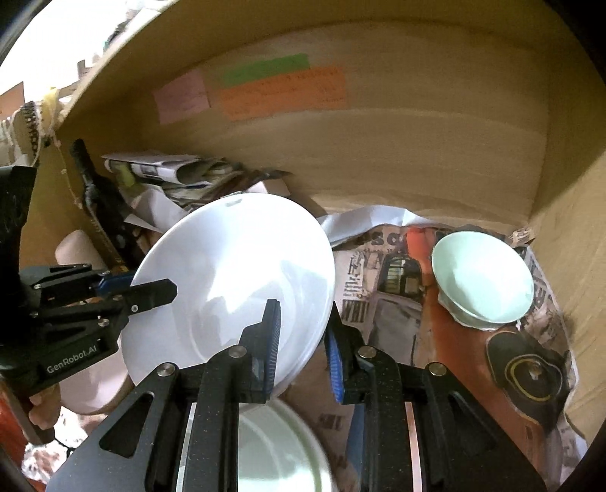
How far is point (245, 289) from me, looking through this camera in cm? Digits only.
16.1
How far is the smooth pale-green bowl @ (484, 280) from where the picture was taken in cm? Digits only.
23.6
Compute the depth of the newspaper-covered bench @ (378, 310) in camera coordinates. Use cm. Digits only.
25.3
Please tell me the depth of the plain cardboard enclosure @ (417, 151) as seen from the camera. Use cm. Digits only.
27.6
